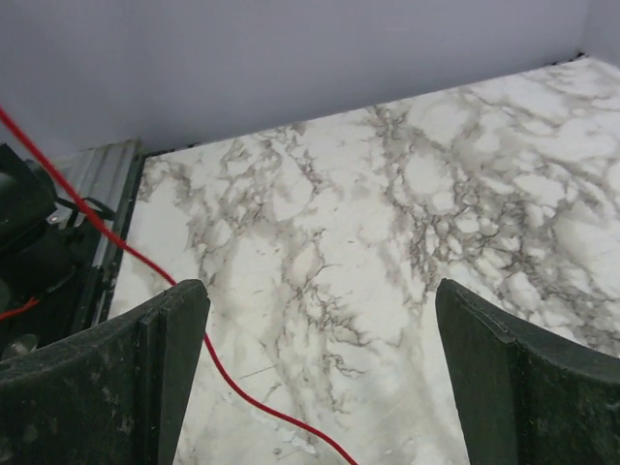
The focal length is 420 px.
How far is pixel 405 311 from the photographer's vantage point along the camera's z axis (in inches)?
13.76

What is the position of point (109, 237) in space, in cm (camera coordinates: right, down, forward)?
(-22.7, 0.6, 49.1)

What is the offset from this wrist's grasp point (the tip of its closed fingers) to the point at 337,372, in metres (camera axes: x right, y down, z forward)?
(0.018, 0.087, 0.171)

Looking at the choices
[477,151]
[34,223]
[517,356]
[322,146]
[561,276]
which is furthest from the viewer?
[322,146]

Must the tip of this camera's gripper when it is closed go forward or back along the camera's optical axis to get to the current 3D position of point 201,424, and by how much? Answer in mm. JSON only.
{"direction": "forward", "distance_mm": 162}

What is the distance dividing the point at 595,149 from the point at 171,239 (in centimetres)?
49.3

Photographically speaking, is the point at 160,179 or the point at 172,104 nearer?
the point at 160,179

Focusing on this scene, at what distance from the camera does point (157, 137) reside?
2.218ft

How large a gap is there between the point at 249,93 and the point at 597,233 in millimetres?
502

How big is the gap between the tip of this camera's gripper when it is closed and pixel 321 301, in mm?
229

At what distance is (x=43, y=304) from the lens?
1.400 feet

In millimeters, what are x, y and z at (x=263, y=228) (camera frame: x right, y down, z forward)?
(-49, -5, 464)

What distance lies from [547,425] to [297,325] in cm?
30.0

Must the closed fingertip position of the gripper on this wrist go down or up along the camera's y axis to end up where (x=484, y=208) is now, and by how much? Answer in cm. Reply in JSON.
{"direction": "up", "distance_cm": 4.4}

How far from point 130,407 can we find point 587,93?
0.67 metres

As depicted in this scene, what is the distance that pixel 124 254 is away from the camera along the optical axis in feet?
1.56

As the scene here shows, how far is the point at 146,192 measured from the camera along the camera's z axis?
0.56 meters

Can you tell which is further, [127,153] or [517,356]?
[127,153]

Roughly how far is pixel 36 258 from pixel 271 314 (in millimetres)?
233

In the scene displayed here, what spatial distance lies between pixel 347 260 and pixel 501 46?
50.2cm

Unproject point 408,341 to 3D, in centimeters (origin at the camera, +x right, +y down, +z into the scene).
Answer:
(7.8, 8.6, 32.8)

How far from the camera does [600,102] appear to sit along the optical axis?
534mm

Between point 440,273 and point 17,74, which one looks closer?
point 440,273

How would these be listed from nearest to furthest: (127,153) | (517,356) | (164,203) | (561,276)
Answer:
(517,356) → (561,276) → (164,203) → (127,153)

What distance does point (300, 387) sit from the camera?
317 millimetres

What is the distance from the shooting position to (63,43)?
0.57m

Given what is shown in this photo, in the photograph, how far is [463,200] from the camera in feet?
1.44
